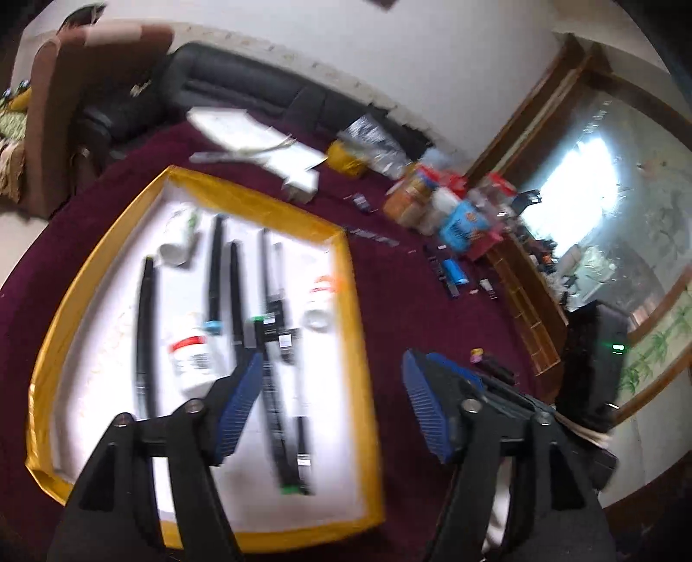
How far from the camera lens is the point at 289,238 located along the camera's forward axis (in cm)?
32.4

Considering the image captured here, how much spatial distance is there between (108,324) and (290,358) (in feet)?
0.510

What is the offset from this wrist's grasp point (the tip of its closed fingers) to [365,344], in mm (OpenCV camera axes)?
(36, 30, 155)

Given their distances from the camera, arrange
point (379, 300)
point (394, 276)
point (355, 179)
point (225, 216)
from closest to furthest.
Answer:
point (225, 216) → point (379, 300) → point (394, 276) → point (355, 179)

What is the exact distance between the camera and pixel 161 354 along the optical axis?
0.535ft

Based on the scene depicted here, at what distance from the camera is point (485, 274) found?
65.7 centimetres

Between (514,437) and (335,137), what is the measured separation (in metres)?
1.528

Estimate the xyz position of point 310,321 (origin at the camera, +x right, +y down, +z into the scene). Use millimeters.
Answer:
(-21, 34, 249)

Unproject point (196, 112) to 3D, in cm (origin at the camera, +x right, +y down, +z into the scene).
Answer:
(-27.5, -34.7, 40.5)

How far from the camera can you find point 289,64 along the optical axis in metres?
1.194

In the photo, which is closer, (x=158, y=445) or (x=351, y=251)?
(x=158, y=445)

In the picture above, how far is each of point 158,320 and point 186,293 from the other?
0.038 metres

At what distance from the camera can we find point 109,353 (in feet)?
0.449

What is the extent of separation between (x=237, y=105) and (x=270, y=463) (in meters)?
1.505

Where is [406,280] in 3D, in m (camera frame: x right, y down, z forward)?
(0.118, -0.007, 0.421)

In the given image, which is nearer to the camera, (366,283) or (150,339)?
(150,339)

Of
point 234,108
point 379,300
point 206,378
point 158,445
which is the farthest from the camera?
point 234,108

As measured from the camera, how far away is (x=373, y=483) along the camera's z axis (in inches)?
5.84

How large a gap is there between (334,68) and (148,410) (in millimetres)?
1797

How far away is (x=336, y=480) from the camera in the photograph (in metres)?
0.168

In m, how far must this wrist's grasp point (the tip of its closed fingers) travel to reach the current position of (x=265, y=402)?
0.087

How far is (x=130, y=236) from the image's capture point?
19.6 centimetres

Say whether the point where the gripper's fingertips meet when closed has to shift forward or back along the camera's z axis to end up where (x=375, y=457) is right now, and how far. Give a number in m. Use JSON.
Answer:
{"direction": "forward", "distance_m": 0.030}

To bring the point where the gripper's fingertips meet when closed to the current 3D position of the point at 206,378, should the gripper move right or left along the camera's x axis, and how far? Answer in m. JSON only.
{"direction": "left", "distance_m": 0.078}

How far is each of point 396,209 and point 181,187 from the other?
0.416 meters

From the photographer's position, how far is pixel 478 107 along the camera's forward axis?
1402 millimetres
